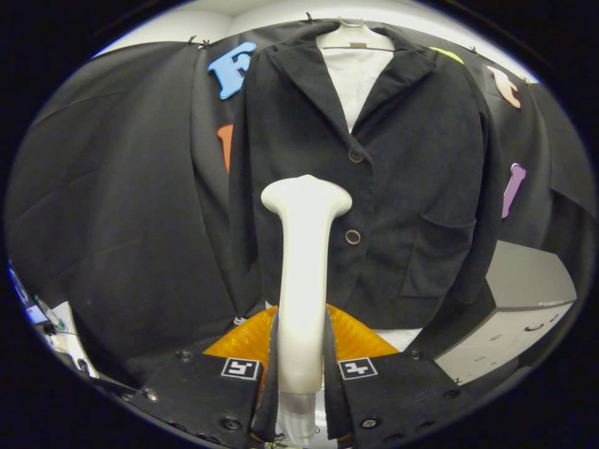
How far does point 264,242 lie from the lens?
1.130 ft

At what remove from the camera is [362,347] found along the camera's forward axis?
81 millimetres

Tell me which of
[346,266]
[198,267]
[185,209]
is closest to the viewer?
[346,266]

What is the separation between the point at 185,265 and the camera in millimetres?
869

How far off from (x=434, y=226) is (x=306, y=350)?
23.4 cm

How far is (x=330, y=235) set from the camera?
285mm

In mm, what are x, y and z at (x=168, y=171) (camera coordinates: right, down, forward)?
(-549, -257, 678)

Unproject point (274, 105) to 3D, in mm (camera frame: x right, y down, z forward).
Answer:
(-40, -210, 256)

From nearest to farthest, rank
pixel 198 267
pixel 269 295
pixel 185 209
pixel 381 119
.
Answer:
1. pixel 381 119
2. pixel 269 295
3. pixel 185 209
4. pixel 198 267

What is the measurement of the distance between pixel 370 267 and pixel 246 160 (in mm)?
294

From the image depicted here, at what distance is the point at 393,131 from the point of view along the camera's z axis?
214mm

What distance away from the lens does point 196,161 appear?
75.9cm

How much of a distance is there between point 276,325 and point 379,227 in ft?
0.668

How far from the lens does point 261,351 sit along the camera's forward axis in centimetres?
8.1

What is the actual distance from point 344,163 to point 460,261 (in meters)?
0.239

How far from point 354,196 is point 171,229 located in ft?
2.705

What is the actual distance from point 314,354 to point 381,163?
0.807ft

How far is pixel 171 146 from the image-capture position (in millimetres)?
651

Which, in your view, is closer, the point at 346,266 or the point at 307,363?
the point at 307,363

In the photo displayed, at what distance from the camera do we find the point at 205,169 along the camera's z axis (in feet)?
2.521

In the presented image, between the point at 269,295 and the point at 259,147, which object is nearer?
the point at 259,147

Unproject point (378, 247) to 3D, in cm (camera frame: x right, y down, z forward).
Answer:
(11.1, 3.7, 26.6)

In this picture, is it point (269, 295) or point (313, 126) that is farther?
point (269, 295)
